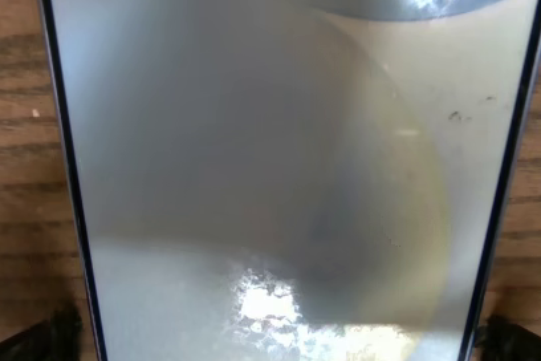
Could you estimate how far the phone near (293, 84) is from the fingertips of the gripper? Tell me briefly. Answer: I'd put it at 5.7 centimetres.
